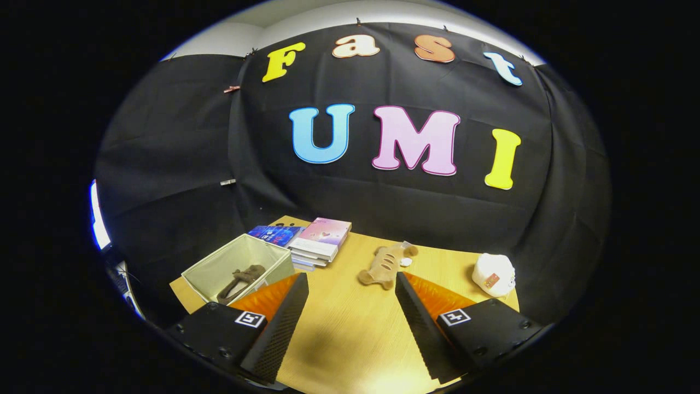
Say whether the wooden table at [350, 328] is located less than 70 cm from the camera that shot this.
yes
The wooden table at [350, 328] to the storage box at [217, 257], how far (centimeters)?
42
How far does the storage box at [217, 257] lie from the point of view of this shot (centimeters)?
38
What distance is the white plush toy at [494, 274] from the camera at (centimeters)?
36
